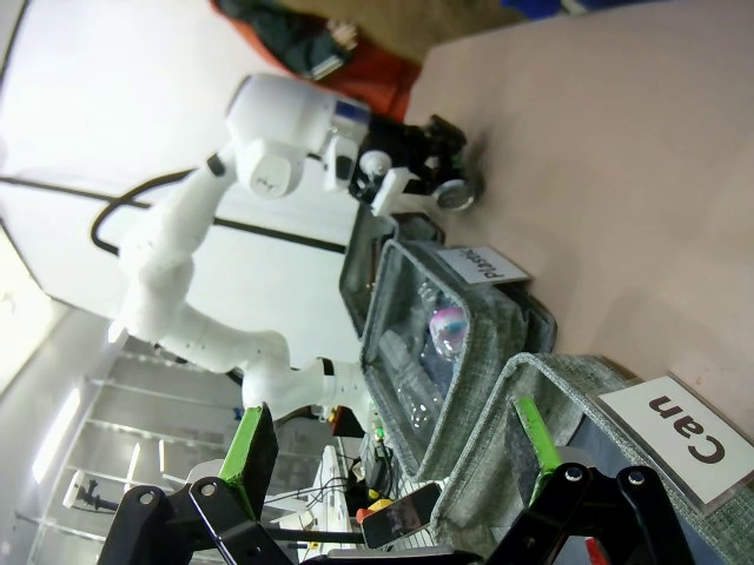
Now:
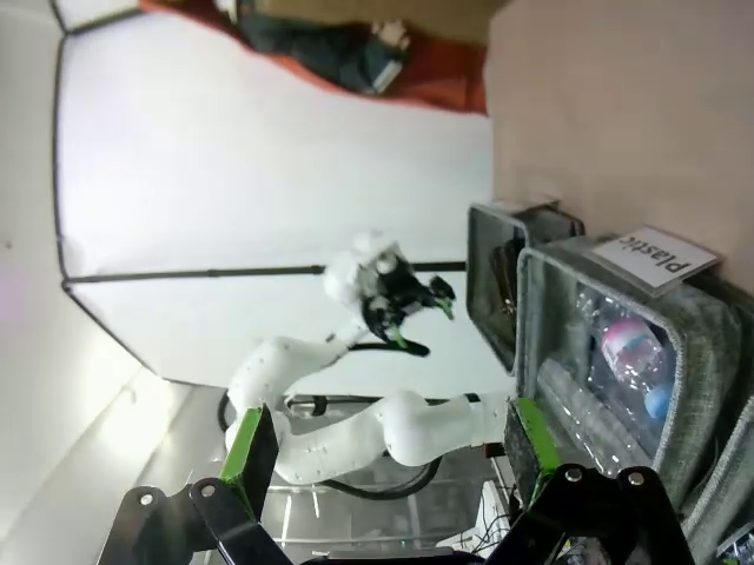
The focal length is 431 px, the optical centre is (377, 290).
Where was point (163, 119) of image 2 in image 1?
[118, 47]
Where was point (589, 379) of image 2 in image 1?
[422, 355]
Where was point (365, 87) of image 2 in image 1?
[305, 71]
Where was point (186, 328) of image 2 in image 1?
[81, 249]
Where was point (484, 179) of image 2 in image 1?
hidden
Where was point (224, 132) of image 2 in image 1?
[169, 75]
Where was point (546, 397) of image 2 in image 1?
[383, 361]
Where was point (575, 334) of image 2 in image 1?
[417, 317]
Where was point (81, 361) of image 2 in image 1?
out of view
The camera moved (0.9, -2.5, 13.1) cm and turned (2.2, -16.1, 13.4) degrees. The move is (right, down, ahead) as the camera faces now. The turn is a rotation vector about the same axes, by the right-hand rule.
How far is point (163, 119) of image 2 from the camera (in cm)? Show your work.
Same point in image 1: (118, 47)
Lens distortion: too large to triangulate
Depth by eye ≈ 117.5 cm
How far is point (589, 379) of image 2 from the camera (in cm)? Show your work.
Same point in image 1: (422, 355)
Lens distortion: too large to triangulate
Depth by eye ≈ 47.1 cm
